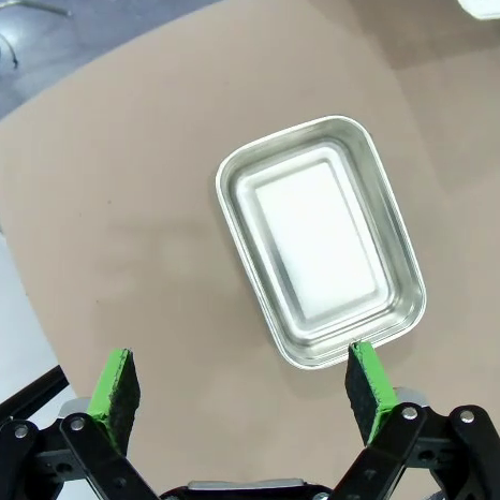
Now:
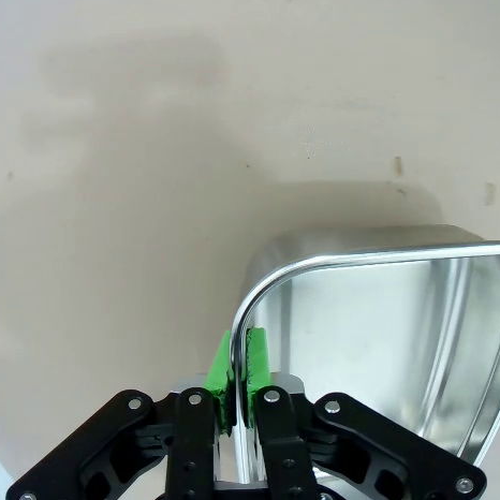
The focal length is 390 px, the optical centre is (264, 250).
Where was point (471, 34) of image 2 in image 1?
[321, 63]
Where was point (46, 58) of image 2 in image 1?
[119, 140]
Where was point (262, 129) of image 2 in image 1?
[231, 146]
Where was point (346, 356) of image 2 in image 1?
[318, 258]
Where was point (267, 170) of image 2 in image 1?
[239, 164]
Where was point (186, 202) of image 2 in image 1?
[204, 191]
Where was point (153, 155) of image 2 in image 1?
[183, 172]
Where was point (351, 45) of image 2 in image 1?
[260, 94]
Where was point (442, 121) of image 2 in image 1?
[321, 112]
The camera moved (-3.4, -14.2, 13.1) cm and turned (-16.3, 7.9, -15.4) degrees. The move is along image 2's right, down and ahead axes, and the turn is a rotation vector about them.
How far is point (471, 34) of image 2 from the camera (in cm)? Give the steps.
Match in image 1: (321, 63)
Lens distortion: too large to triangulate
Estimated depth ≈ 15.3 cm
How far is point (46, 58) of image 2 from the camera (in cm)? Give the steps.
Match in image 1: (119, 140)
Lens distortion: too large to triangulate
Estimated depth ≈ 14.5 cm
